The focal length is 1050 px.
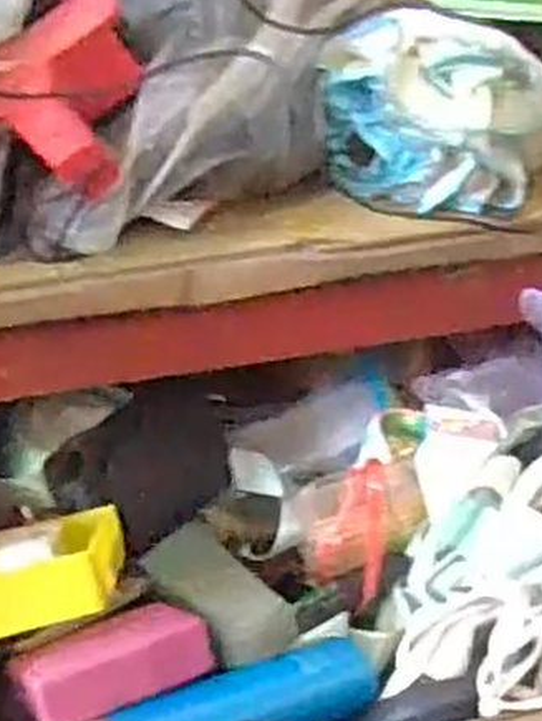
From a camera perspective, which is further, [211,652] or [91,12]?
[91,12]

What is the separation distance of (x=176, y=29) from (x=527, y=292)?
0.238 meters

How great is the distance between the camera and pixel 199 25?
0.584m

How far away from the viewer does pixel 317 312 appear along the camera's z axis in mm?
566

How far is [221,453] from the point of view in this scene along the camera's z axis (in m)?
0.602

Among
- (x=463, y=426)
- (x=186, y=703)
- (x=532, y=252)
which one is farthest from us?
(x=532, y=252)

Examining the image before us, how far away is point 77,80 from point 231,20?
0.298 ft

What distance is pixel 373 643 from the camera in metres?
0.484

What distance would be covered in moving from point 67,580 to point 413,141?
0.279 meters

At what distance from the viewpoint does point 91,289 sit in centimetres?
52.2

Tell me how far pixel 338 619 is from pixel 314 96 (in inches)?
10.86

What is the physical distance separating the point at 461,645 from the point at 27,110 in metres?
0.328

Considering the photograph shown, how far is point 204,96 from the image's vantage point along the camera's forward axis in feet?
1.707

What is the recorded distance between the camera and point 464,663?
1.439 ft

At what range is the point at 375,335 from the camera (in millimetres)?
575

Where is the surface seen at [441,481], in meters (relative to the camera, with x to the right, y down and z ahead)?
(0.081, 0.057, 0.490)

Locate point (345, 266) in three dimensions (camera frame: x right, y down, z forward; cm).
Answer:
(3.8, -4.7, 53.9)

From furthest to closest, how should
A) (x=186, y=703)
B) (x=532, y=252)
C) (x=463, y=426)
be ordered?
1. (x=532, y=252)
2. (x=463, y=426)
3. (x=186, y=703)

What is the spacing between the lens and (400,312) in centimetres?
57.2

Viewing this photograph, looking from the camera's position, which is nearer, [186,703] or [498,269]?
[186,703]

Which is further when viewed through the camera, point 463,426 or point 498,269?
point 498,269

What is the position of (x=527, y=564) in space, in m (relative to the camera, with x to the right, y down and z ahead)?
(0.112, 0.089, 0.448)

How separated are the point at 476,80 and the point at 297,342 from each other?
0.525 feet
